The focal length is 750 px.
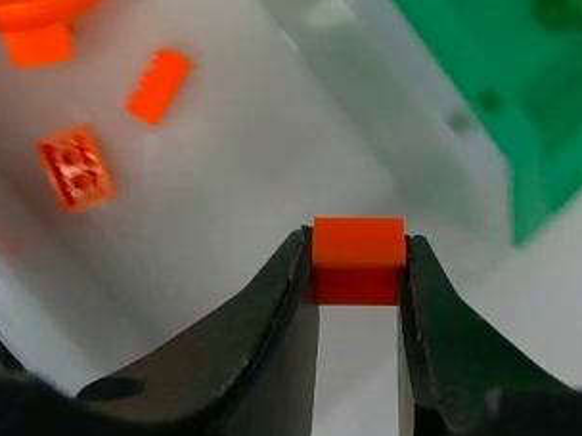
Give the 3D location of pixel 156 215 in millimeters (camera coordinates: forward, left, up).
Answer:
(253, 43, 1)

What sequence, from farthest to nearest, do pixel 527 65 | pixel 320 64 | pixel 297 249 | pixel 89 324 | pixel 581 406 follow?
pixel 527 65
pixel 320 64
pixel 89 324
pixel 297 249
pixel 581 406

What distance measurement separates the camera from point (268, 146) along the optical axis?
0.257m

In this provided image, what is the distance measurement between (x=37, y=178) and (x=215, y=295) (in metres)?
0.067

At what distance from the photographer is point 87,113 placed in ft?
0.810

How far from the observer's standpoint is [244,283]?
260 mm

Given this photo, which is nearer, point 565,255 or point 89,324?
point 89,324

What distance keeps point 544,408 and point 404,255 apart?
95mm

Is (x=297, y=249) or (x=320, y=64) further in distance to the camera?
(x=320, y=64)

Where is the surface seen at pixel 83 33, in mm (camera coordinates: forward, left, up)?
(245, 66, 59)

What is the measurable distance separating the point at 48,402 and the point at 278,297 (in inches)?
2.71

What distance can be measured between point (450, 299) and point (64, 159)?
0.537ft

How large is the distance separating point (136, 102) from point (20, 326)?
8.9 centimetres

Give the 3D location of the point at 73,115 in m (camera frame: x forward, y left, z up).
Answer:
(0.246, 0.068, 0.033)

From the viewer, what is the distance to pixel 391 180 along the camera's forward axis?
264mm

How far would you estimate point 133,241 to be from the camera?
25.3 centimetres

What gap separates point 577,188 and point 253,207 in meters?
0.108

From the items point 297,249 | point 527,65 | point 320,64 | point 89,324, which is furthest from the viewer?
point 527,65

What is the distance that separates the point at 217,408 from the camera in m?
0.067

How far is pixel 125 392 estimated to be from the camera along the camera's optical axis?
0.075 m

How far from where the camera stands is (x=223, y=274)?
259mm

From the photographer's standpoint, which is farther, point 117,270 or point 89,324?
point 117,270

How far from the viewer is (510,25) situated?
265 millimetres
